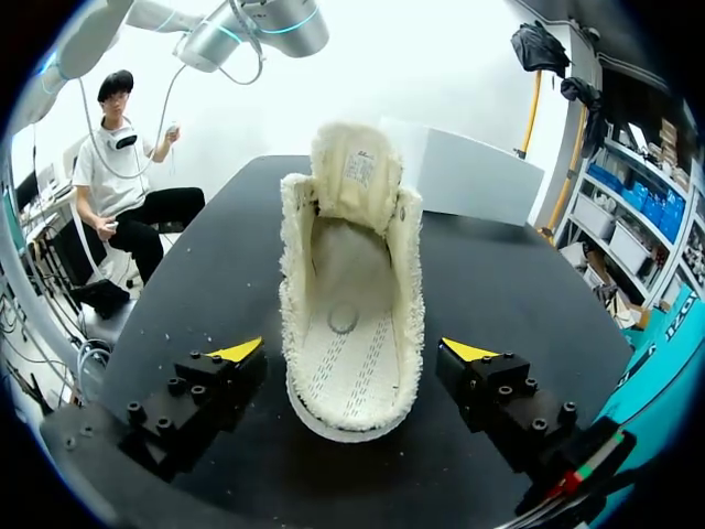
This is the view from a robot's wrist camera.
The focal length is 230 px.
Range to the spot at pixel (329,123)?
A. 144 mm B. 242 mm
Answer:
A. 144 mm
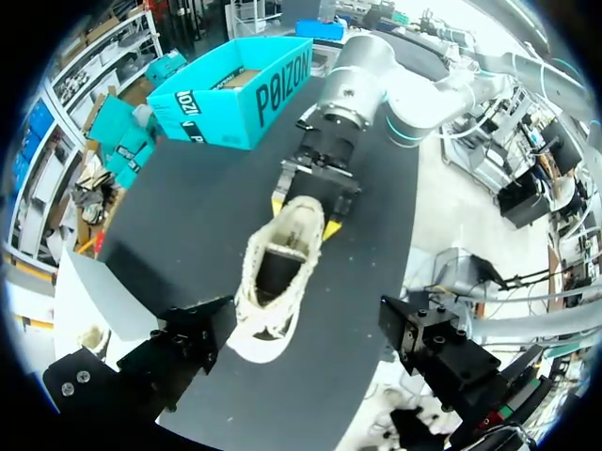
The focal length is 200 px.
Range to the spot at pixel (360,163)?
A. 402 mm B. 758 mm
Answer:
A. 402 mm
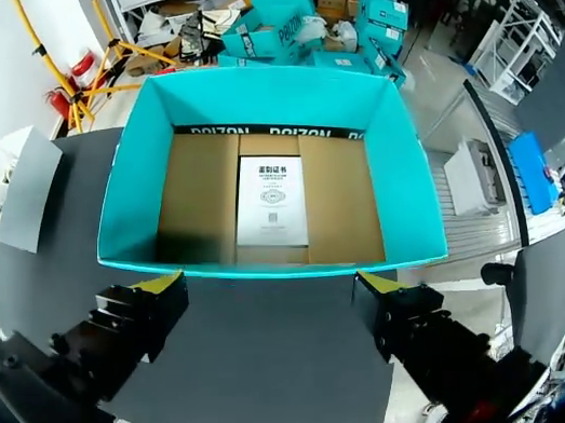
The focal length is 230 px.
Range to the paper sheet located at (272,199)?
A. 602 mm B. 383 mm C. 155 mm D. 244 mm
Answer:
B. 383 mm
